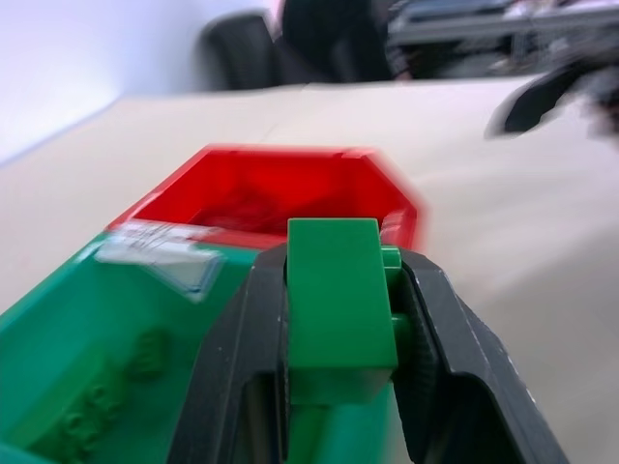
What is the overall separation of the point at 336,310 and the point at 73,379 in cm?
17.6

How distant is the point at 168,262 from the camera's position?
20.9 centimetres

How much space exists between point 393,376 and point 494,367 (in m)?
0.02

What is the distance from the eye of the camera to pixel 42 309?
0.584 ft

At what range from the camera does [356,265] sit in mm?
76

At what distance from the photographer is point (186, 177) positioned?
11.01 inches

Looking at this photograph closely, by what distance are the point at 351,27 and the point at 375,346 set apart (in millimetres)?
969

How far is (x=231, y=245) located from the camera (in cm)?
20.2

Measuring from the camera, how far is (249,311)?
65 mm

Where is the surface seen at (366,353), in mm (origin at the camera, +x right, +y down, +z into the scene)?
(10, 21, 67)

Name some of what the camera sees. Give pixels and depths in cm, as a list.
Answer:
- green block (334, 291): 7.3 cm

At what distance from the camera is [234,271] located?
0.20 meters

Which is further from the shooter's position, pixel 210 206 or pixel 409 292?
pixel 210 206

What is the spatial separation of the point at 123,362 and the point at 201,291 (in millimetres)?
59

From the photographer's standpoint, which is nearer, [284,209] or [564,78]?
[564,78]

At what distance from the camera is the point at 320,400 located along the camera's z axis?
7.9 centimetres

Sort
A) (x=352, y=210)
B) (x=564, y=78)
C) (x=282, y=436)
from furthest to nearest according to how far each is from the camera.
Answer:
(x=352, y=210) → (x=564, y=78) → (x=282, y=436)

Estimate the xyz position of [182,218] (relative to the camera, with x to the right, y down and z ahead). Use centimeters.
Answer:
(-9.2, -1.0, 27.7)
